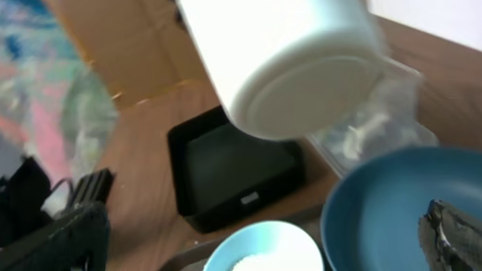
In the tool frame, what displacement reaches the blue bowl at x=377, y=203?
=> right 13.3 centimetres / down 17.5 centimetres / forward 21.6 centimetres
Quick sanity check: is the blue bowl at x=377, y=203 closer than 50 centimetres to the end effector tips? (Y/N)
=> Y
